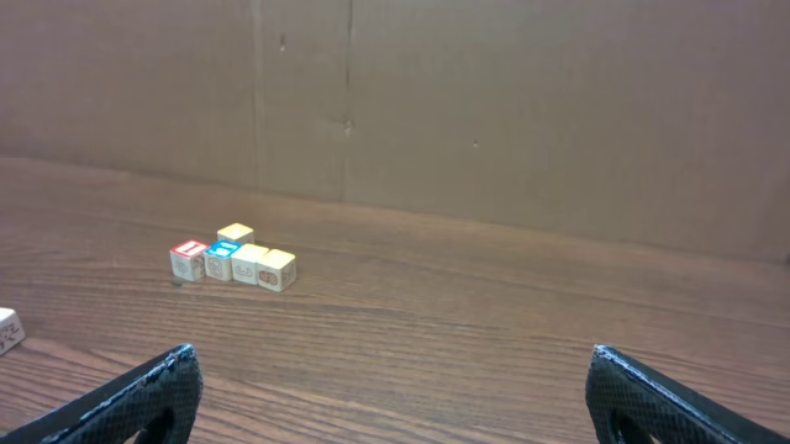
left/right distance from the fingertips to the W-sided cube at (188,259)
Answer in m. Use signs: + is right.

-0.214

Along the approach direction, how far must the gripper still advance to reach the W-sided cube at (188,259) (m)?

0.287

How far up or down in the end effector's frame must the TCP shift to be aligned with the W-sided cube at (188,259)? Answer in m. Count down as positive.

0.139

